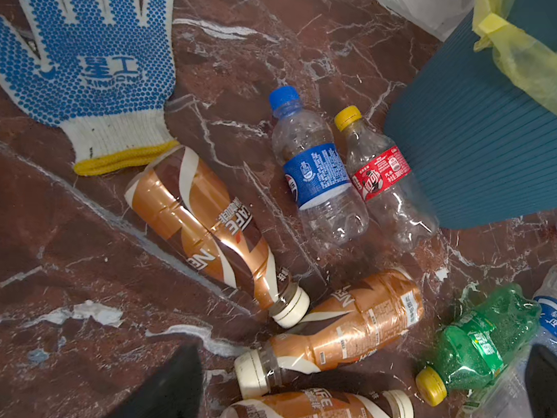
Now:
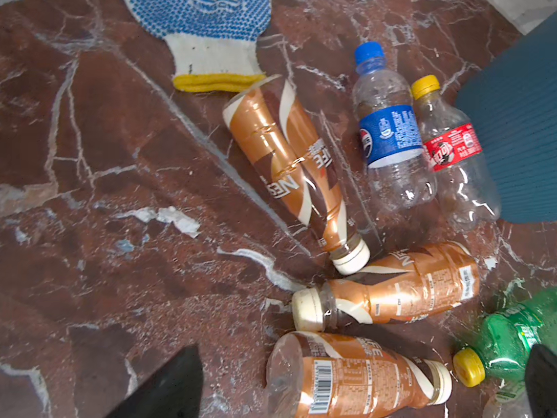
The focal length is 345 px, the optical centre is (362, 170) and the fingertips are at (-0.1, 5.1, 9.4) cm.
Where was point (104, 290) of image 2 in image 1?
[18, 409]
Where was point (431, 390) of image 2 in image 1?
out of view
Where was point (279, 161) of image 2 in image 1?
[194, 232]
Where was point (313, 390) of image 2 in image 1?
out of view
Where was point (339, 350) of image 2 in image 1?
[282, 413]
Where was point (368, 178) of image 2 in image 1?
[302, 220]
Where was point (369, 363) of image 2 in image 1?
out of view
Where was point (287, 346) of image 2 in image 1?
out of view
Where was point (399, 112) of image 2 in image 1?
[319, 153]
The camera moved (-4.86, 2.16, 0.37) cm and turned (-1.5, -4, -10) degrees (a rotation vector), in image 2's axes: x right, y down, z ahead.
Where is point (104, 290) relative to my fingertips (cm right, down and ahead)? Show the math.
In image 1: (18, 409)
Lens distortion: small
Without the rotation = (18, 409) rotated by (1.5, 4, 10) degrees = (36, 325)
Parallax in x = 36 - 104 = -68 px
Pixels from centre = 36 - 362 = -326 px
Depth = (focal length × move right - pixels from centre × move ahead) / parallax = (345 × (-4.86) - (-326) × 0.37) / (-68) = (-1676.7 - (-120.62)) / (-68) = -1556.08 / (-68) = 22.9 cm
Right of the camera ≈ -17.2 cm
Down from the camera ≈ 7.4 cm
From the fingertips = (right, down, depth) - fingertips = (-17.2, 7.4, 22.9) - (-0.1, 5.1, 9.4) = (-17.1, 2.3, 13.5) cm
Between the fingers? no
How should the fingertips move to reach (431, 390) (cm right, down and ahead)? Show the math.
In image 1: out of view, so can't triangulate
Depth ≈ 29.5 cm
Right of the camera ≈ 6.0 cm
Down from the camera ≈ 17.6 cm
From the fingertips = (right, down, depth) - fingertips = (6.0, 17.6, 29.5) - (-0.1, 5.1, 9.4) = (6.1, 12.5, 20.1) cm
Between the fingers? no
